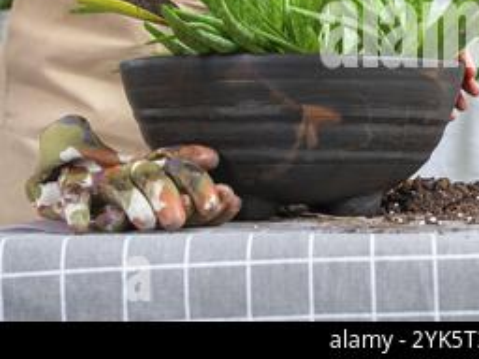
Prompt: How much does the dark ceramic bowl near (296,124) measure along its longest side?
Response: Around 0.29 m long.

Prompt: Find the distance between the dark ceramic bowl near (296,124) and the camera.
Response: Depth: 1.69 m.

